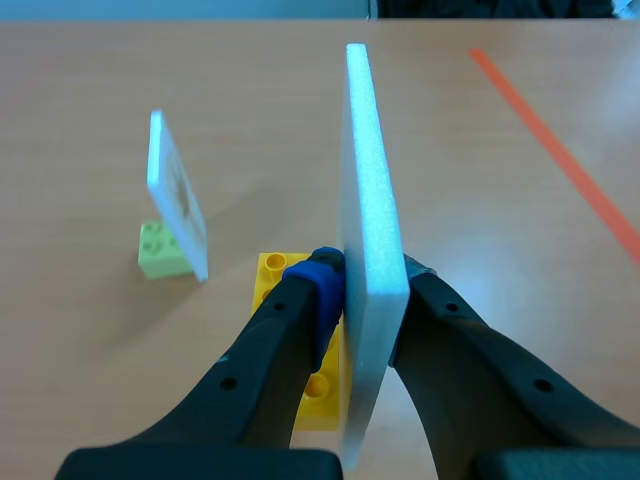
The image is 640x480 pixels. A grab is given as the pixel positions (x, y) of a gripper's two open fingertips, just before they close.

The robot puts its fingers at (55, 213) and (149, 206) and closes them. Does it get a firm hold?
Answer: No

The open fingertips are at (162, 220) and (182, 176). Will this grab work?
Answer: No

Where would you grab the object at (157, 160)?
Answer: [[143, 196], [202, 187]]

